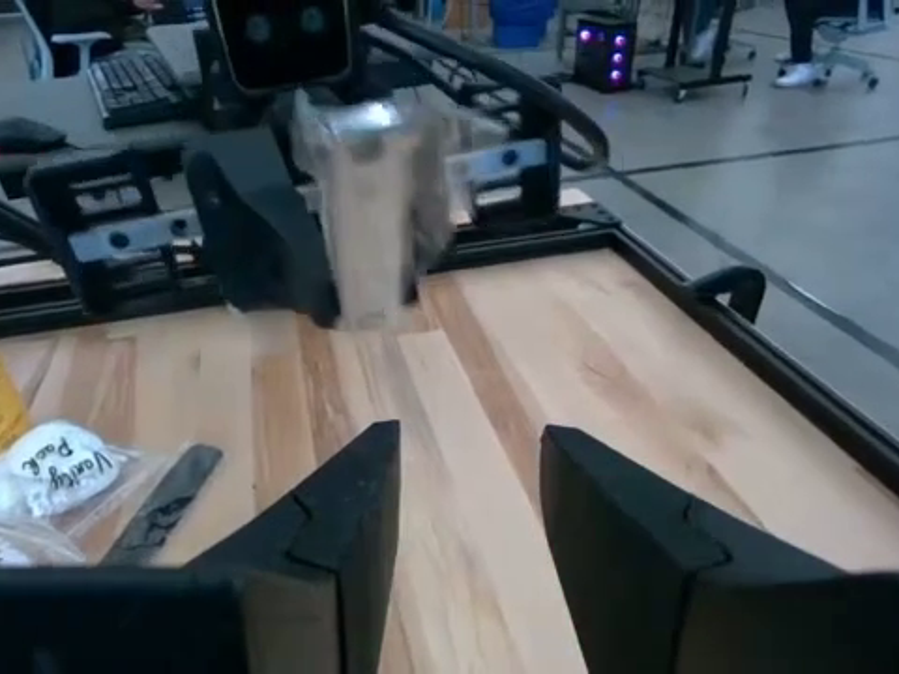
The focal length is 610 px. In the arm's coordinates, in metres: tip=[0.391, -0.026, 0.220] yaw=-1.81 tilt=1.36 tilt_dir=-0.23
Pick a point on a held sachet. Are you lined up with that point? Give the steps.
Held sachet: at (366, 206)
Spot straight below the gripper: below the image
Gap right in the image ~ -0.017 m
Gap up in the image ~ 0.022 m
Image right, in the arm's axes = (cos(yaw), sin(yaw)) = (cos(-1.81), sin(-1.81)) = (-0.237, -0.972)
Image up, in the arm's axes = (-sin(yaw), cos(yaw)) = (0.972, -0.237)
Move = gap right * image right + gap up * image up = -0.017 * (-0.237, -0.972) + 0.022 * (0.972, -0.237) = (0.025, 0.011) m
Target = tip + move = (0.391, -0.026) + (0.025, 0.011) = (0.416, -0.015) m
Length of the move = sqrt(0.025**2 + 0.011**2) = 0.027 m
Lined up (within 0.02 m)? 0.027 >= 0.02, so no
